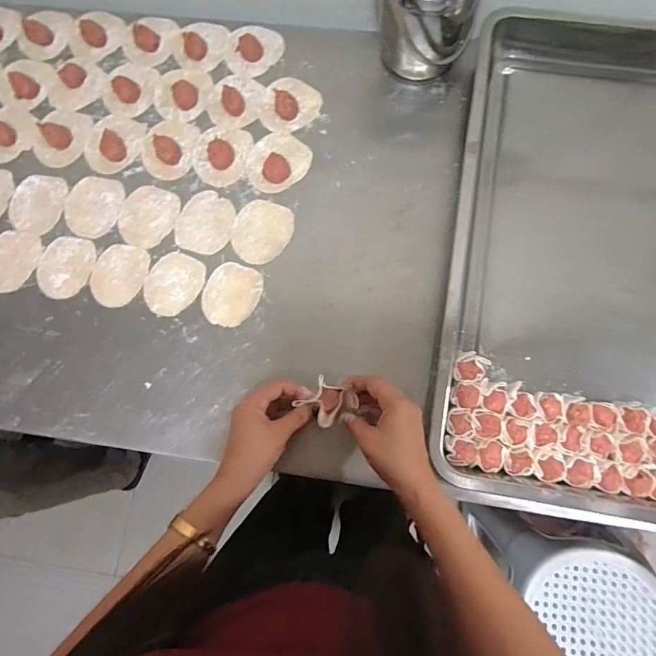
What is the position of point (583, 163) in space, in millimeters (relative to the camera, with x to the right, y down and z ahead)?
(339, -218, 558)

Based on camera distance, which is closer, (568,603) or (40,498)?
(568,603)

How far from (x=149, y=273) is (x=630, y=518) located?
604 mm

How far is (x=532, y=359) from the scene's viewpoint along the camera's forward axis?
49.5 cm

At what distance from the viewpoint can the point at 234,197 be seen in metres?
0.562

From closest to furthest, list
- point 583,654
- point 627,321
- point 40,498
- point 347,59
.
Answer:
point 627,321 < point 347,59 < point 583,654 < point 40,498

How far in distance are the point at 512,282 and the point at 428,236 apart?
117mm

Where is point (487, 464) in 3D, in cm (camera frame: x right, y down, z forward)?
(16.6, 14.1, 45.1)

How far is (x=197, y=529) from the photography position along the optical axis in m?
0.395

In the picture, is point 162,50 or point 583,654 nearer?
point 162,50

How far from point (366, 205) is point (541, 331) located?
0.866ft

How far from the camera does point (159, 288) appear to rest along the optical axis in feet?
1.787

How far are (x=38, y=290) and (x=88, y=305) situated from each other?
0.065 metres

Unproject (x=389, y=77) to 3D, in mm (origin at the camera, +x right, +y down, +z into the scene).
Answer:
(85, -346, 587)

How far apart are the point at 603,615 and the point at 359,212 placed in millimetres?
789

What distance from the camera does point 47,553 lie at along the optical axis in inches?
49.49

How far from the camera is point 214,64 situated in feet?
1.962

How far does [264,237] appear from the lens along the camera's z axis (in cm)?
55.0

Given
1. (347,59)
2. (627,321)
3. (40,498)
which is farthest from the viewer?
(40,498)

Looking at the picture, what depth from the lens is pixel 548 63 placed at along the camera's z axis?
1.904 ft

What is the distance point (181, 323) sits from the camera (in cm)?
53.6

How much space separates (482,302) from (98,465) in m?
0.999

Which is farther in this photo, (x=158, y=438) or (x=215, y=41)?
(x=215, y=41)
